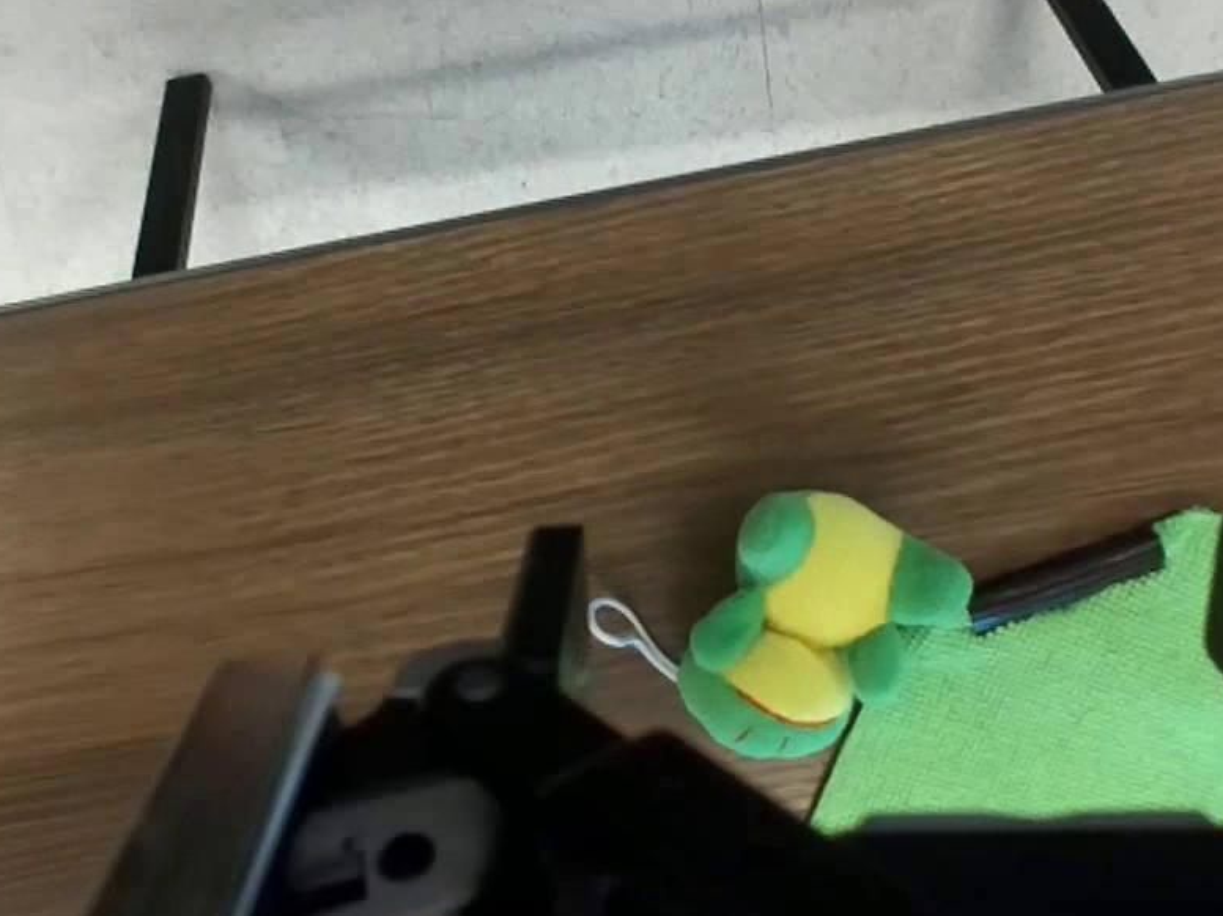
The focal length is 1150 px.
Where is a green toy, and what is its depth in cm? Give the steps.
Location: (797, 649)
Edge pixels: (747, 755), (886, 521)
Span in the image = sqrt((886 - 747)^2 + (755 - 521)^2) = 272 px
Real span ≈ 6.5 cm
Depth = focal length * real span / span in the image = 1150 * 6.5 / 272 = 27.5 cm
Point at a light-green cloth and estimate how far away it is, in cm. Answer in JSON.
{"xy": [1063, 715], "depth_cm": 29.5}
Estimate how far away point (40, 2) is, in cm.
85.0
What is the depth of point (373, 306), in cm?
25.4
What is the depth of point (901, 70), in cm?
94.0
